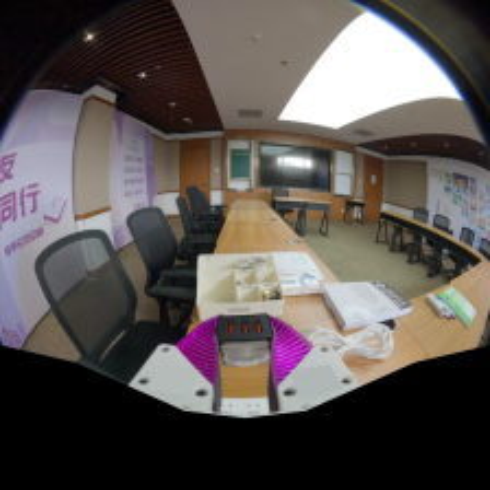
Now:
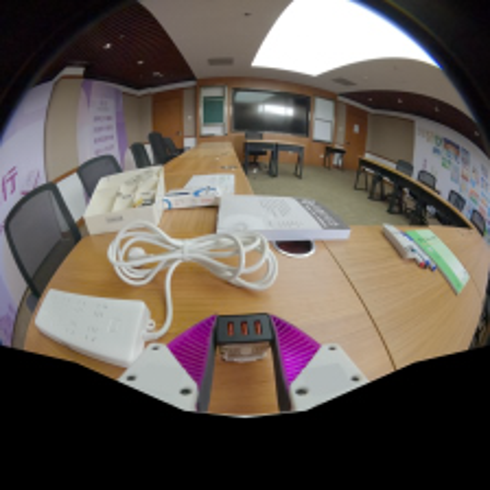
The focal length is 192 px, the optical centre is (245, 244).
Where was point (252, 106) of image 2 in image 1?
[277, 160]
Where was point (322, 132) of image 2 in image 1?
[343, 186]
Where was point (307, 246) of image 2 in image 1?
[393, 323]
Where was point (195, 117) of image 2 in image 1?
[222, 169]
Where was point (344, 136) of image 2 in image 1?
[363, 188]
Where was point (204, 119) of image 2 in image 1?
[231, 172]
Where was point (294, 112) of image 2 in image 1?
[316, 167]
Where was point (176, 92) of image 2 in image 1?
[203, 142]
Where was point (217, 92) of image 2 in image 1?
[244, 146]
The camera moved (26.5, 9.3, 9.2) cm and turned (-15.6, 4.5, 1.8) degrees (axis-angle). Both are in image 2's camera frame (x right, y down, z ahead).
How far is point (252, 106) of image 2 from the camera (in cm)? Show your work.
Match in image 1: (277, 160)
Lens distortion: too large to triangulate
Estimated depth ≈ 427.1 cm
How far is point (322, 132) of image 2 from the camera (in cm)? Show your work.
Match in image 1: (343, 186)
Lens distortion: too large to triangulate
Estimated depth ≈ 484.7 cm
